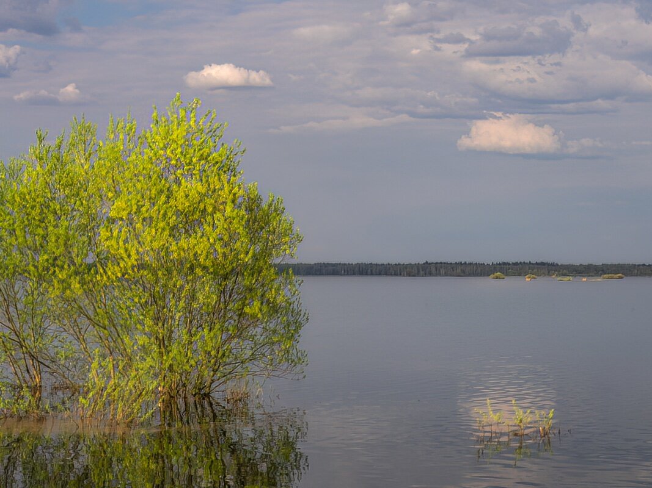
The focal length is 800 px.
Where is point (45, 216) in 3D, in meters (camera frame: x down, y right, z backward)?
(-1.09, -11.29, -32.37)

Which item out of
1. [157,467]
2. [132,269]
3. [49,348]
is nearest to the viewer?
[157,467]

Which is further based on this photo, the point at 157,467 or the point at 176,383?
the point at 176,383

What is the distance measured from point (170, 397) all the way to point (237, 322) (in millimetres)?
4363

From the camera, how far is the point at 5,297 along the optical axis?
33.7 metres

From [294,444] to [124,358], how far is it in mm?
7900

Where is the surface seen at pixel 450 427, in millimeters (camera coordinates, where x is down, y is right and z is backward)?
(7829, 5271, -34146)

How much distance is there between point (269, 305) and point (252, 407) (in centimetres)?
598

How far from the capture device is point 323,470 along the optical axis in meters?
27.2

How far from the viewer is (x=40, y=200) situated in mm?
32209

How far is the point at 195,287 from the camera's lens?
33.6 metres

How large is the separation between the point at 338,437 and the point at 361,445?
1.80m

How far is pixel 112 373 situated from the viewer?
104 ft

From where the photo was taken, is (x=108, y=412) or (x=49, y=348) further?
(x=49, y=348)

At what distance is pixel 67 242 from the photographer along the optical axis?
32.0 meters

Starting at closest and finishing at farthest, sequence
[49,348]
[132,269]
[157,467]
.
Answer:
1. [157,467]
2. [132,269]
3. [49,348]

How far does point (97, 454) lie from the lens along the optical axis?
91.9ft

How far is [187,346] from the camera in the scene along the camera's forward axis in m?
33.8

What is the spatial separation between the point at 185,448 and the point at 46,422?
24.4 ft

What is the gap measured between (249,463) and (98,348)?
838 centimetres

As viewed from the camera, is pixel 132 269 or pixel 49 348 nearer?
pixel 132 269

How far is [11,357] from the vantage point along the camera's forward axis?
34838 millimetres

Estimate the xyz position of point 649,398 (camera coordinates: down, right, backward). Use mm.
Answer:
(8230, 17242, -42843)
